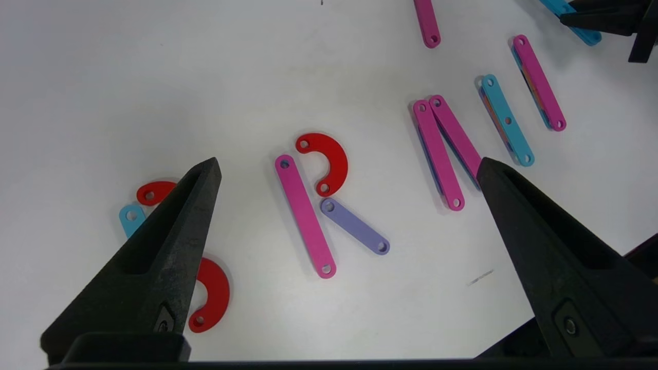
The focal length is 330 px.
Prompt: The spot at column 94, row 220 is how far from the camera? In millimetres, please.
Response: Close to 307 millimetres.

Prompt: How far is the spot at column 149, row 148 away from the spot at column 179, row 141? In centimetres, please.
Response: My estimate is 2.8 centimetres.

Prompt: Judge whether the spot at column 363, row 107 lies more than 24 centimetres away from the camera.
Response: yes

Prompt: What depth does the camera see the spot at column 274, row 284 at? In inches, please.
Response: 13.1 inches.

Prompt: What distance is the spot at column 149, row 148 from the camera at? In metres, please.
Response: Roughly 0.321 metres from the viewpoint.

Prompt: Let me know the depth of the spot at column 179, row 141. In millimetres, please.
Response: Looks like 327 millimetres.

